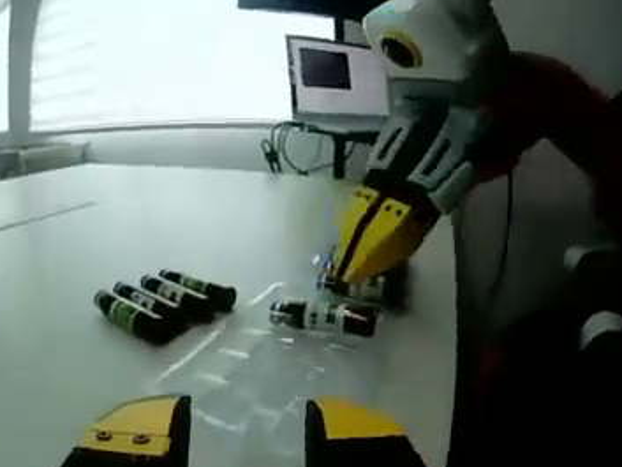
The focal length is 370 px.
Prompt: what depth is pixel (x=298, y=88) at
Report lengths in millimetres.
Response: 1049 millimetres

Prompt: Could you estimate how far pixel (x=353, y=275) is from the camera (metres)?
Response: 0.217 metres

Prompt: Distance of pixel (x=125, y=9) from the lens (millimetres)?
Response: 1621 millimetres

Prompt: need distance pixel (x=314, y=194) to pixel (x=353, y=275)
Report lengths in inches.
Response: 22.6 inches

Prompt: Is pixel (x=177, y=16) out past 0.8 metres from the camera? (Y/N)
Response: Y

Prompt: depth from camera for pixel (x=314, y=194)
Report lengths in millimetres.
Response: 781 millimetres

